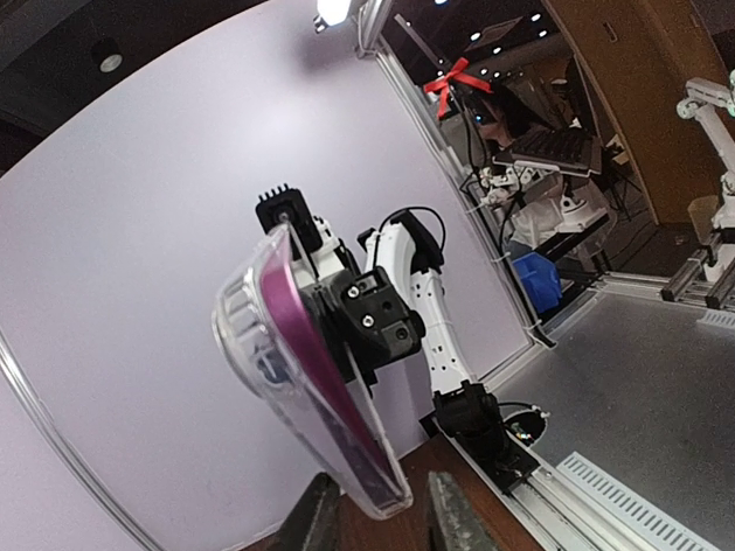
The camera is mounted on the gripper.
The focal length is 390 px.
which of the spot at pixel [216, 111] and the spot at pixel [580, 30] does the camera see from farther away
From the camera's viewpoint, the farther of the spot at pixel [216, 111] and the spot at pixel [580, 30] is the spot at pixel [580, 30].

What's the camera depth reading for the spot at pixel [471, 480]?
Seen from the camera, the spot at pixel [471, 480] lies at a depth of 55.6 cm.

Please give distance of the spot at pixel [424, 479] from the spot at pixel [471, 480].
Between the spot at pixel [424, 479] and the spot at pixel [471, 480], the distance is 9.5 cm.

distance from camera to the spot at pixel [569, 222]?
The camera sees the spot at pixel [569, 222] at a depth of 126.1 cm.

How far does the camera sit from the spot at pixel [494, 267]?
The distance from the camera to the spot at pixel [494, 267] is 78.1 cm.

Can you measure the spot at pixel [580, 30] to the spot at pixel [216, 111]?
The distance from the spot at pixel [580, 30] to the spot at pixel [216, 111] is 273.7 cm.

What's the distance to the spot at pixel [230, 164] from the camera position?
The camera depth at the spot at pixel [230, 164] is 68.1 cm.

What's the distance from my viewpoint to the spot at pixel [424, 479]?
The depth of the spot at pixel [424, 479] is 61.7 cm.

